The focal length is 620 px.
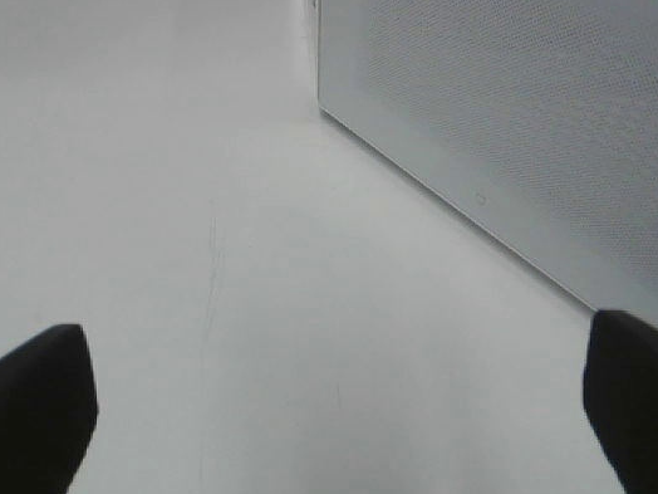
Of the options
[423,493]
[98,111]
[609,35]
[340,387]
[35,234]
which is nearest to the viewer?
[609,35]

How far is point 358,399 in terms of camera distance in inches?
15.09

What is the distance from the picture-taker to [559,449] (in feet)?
1.20

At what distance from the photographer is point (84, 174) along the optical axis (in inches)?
19.64

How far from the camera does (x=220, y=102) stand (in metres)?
0.55

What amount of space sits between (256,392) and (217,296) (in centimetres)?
7.7

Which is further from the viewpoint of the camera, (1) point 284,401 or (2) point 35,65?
(2) point 35,65

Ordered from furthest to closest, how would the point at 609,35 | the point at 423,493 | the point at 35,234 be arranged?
the point at 35,234, the point at 423,493, the point at 609,35

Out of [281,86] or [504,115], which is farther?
[281,86]

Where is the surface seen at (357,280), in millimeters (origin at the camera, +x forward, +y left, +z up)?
(437, -20, -24)

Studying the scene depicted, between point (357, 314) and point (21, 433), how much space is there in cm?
32.8

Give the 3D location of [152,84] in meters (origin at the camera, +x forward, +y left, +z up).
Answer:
(0.569, 0.162, 0.149)

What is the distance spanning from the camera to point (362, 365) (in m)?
0.40

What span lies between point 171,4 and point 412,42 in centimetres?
34.9

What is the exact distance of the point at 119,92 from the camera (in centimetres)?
56.1

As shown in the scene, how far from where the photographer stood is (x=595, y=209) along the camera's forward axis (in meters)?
0.36

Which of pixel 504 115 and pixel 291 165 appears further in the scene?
pixel 291 165

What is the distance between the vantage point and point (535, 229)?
0.42 m

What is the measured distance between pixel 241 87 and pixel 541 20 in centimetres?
31.2

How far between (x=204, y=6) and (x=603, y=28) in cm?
46.4

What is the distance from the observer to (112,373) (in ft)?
1.29

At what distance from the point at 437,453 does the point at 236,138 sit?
0.983 feet

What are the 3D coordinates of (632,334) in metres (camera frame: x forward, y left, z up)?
(0.106, -0.052, -0.015)
